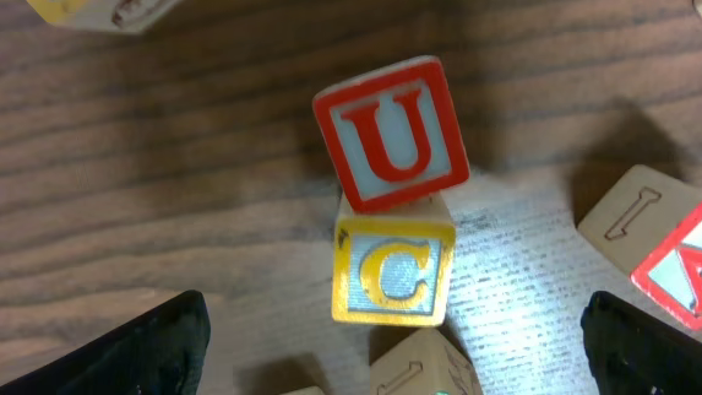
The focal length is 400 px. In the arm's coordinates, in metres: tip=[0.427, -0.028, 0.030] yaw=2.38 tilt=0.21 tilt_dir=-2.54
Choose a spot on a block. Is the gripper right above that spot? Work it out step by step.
Block: pixel (692, 255)
Going straight down, the gripper lands at: (387, 298)
Error right in the picture ≈ 0.080 m
Error up in the picture ≈ 0.012 m
Picture right, in the arm's axes = (cos(yaw), sin(yaw)) = (cos(2.38), sin(2.38)) = (-0.724, 0.690)
Picture up, in the arm's axes = (-sin(yaw), cos(yaw)) = (-0.690, -0.724)
Move = error right × picture right + error up × picture up = 0.080 × (-0.724, 0.690) + 0.012 × (-0.690, -0.724) = (-0.066, 0.047) m
Target = tip + move = (0.427, -0.028) + (-0.066, 0.047) = (0.361, 0.019) m
Length of the move = √((-0.066)² + 0.047²) = 0.081 m
Lined up (within 0.02 m)? 0.081 ≥ 0.02, so no
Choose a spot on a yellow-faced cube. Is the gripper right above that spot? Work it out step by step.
Yellow-faced cube: pixel (393, 243)
Going straight down, the gripper lands at: (387, 298)
Error right in the picture ≈ 0.002 m
Error up in the picture ≈ 0.016 m
Picture right, in the arm's axes = (cos(yaw), sin(yaw)) = (cos(2.38), sin(2.38)) = (-0.724, 0.690)
Picture up, in the arm's axes = (-sin(yaw), cos(yaw)) = (-0.690, -0.724)
Move = error right × picture right + error up × picture up = 0.002 × (-0.724, 0.690) + 0.016 × (-0.690, -0.724) = (-0.012, -0.010) m
Target = tip + move = (0.427, -0.028) + (-0.012, -0.010) = (0.415, -0.038) m
Length of the move = √((-0.012)² + (-0.010)²) = 0.016 m
Lined up (within 0.02 m)? 0.016 < 0.02, so yes
